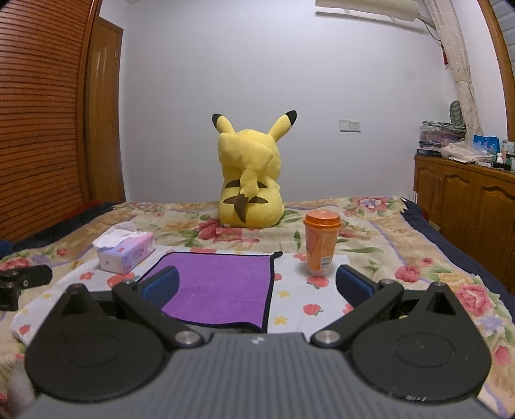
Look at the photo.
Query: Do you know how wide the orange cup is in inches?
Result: 2.6 inches.
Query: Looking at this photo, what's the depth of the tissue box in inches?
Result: 19.2 inches.
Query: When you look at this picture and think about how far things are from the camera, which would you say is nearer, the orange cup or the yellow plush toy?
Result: The orange cup.
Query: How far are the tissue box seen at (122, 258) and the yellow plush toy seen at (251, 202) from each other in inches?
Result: 18.4 inches.
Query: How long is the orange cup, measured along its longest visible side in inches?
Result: 5.8 inches.
